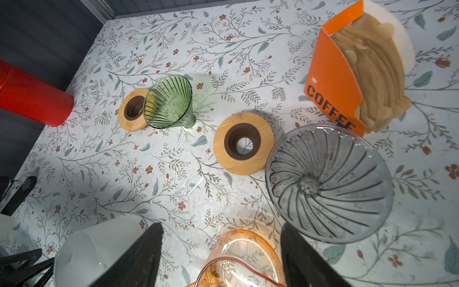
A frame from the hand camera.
Should a rope on the grey dripper be pulled leftwards to centre it in the frame?
=> yes
If the goal is to get the grey dripper nearer the photo's vertical midline, should I tap its right or left side?
=> right
